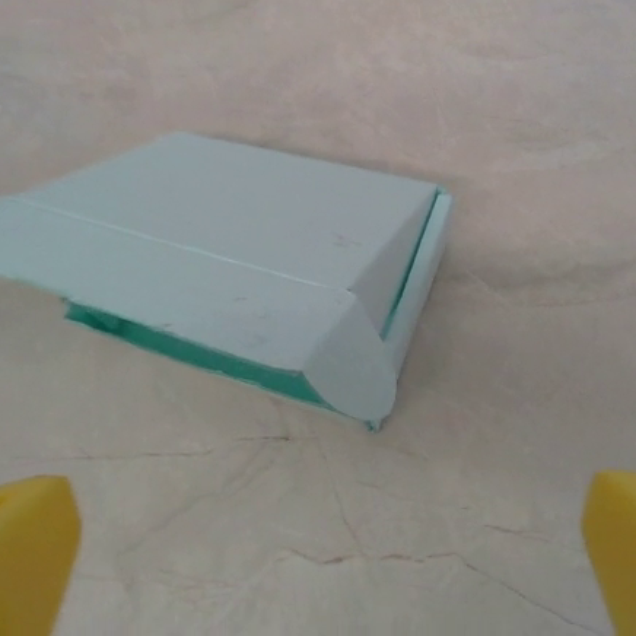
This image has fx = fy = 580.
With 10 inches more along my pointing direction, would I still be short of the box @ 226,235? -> Nope.
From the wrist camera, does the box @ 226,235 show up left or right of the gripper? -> Left.
